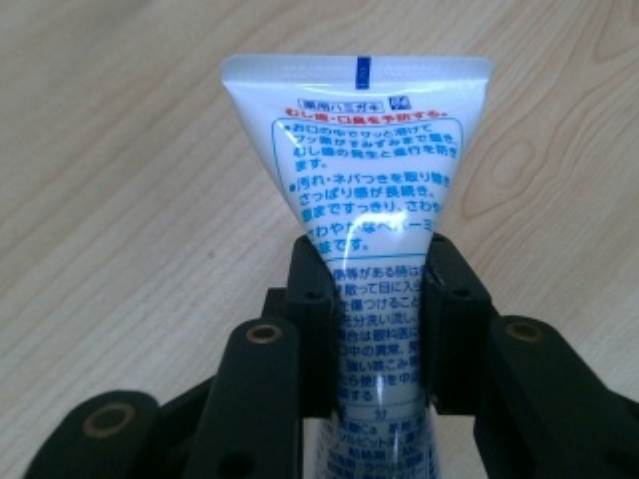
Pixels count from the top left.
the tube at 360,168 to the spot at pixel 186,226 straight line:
0.097 m
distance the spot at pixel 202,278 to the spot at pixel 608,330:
0.160 m
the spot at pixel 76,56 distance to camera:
0.180 m
